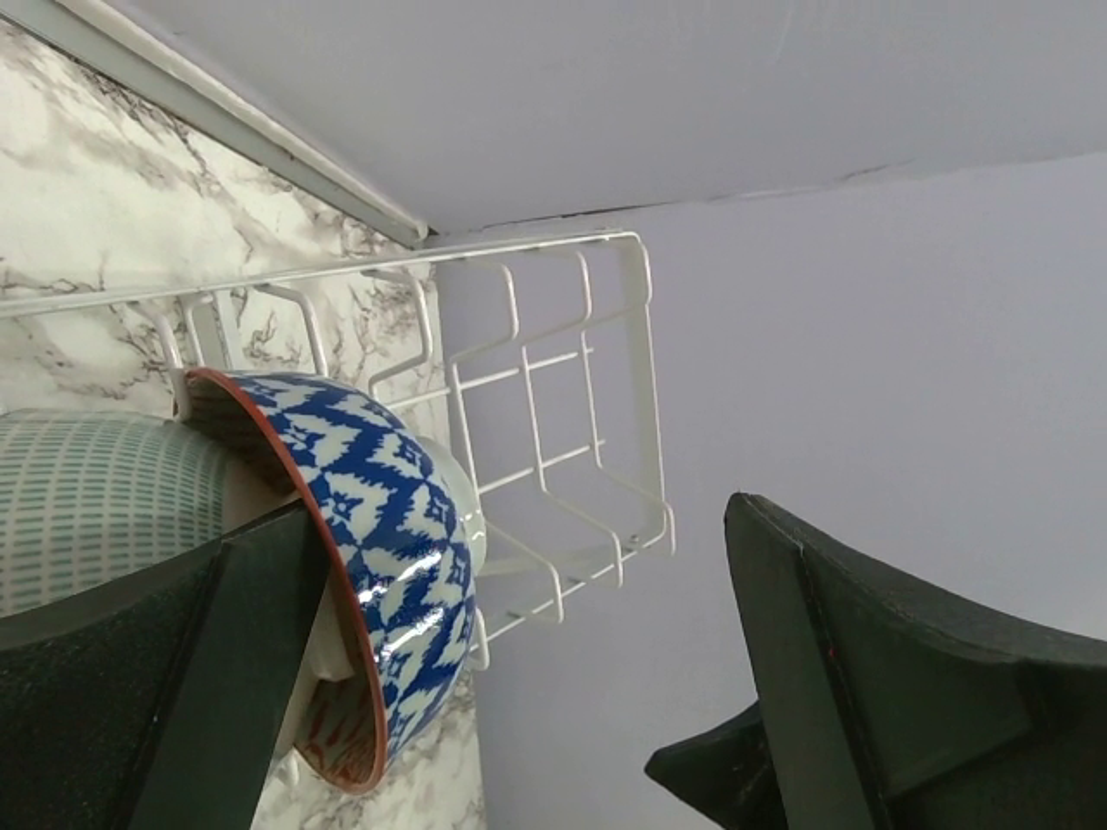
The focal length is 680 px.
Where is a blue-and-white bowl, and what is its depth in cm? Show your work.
Location: (313, 433)
Edges: (292, 374), (413, 738)
Size in pixels = √((413 - 292)² + (738 - 374)²) = 384 px
Actual size ≈ 9.2 cm
Depth = focal length · actual size / size in pixels = 680 · 9.2 / 384 = 16.3 cm
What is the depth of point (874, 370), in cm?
63.5
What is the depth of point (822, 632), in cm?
9.7
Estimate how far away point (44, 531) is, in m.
0.12
